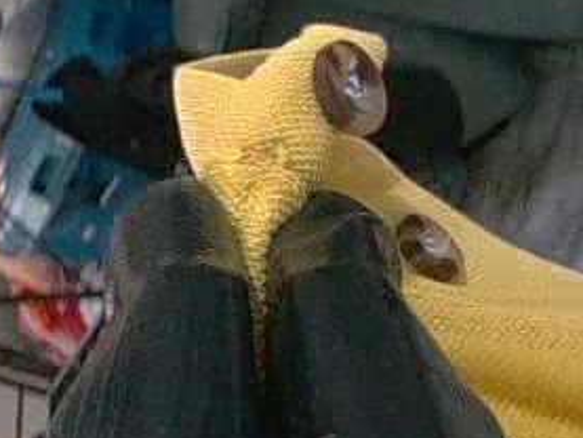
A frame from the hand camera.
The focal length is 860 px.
| the spot at [131, 161] vs the spot at [323, 182] closest | the spot at [323, 182] |
| 3D distance between the spot at [354, 211] and the spot at [131, 161] | 31 in |
| the spot at [375, 95] camera distance | 4 in |
| sensor-to-spot at [379, 228] distance | 3 in |
